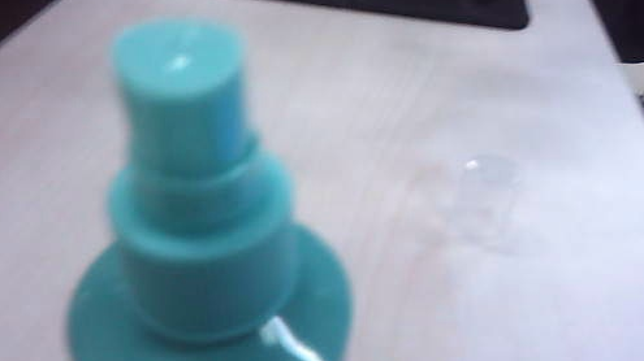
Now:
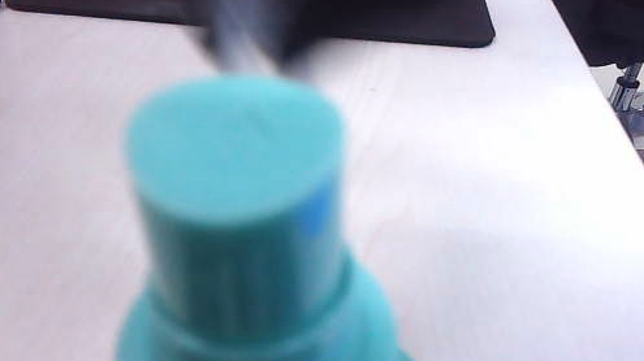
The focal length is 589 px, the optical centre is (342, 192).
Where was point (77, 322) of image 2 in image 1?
hidden
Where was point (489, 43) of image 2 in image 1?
[524, 27]
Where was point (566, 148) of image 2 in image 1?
[586, 121]
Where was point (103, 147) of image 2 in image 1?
hidden
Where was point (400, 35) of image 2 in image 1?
[443, 15]
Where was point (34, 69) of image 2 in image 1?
[122, 28]
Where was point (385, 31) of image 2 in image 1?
[430, 11]
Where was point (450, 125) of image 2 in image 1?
[484, 96]
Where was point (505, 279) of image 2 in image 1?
[523, 222]
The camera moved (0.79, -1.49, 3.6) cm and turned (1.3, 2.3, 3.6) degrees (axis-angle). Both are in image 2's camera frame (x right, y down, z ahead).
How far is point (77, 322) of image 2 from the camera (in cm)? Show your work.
Same point in image 1: hidden, so can't triangulate
Estimated depth ≈ 16.3 cm
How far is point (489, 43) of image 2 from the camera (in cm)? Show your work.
Same point in image 1: (524, 27)
Lens distortion: small
With the camera's turn undone = (524, 27) rotated by (-1.3, -2.3, -3.6) degrees = (487, 33)
Shift in y = 33 - 43 = -10 px
Pixels from centre = 33 - 192 = -159 px
Depth = (focal length * move down - pixels from centre * move ahead) / shift = (589 * (-1.49) - (-159) * 3.6) / (-10) = (-877.61 - (-572.4)) / (-10) = -305.21 / (-10) = 30.5 cm
